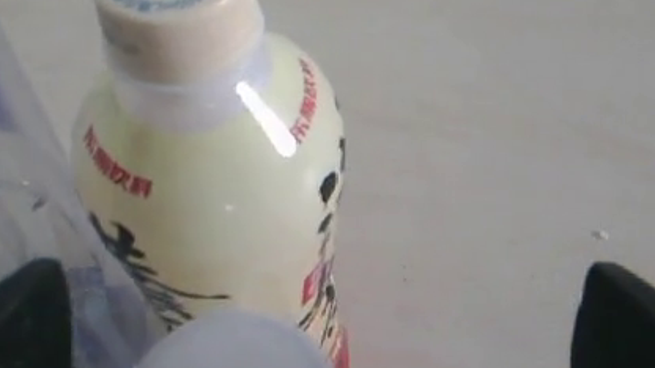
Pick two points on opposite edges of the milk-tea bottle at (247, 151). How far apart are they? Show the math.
Physical size ≈ 6.0 cm
Edges: (73, 154), (345, 150)
Apparent size = √((345 - 73)² + (154 - 150)²) = 272 px
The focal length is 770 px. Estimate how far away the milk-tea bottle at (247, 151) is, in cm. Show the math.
Depth = focal length · physical size / apparent size = 770 · 6.0 / 272 = 17.0 cm
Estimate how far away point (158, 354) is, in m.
0.110
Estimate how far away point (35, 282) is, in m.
0.107
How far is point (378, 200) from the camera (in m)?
0.360
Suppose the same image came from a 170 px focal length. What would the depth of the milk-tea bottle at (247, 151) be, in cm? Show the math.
Depth = focal length · physical size / apparent size = 170 · 6.0 / 272 = 3.8 cm
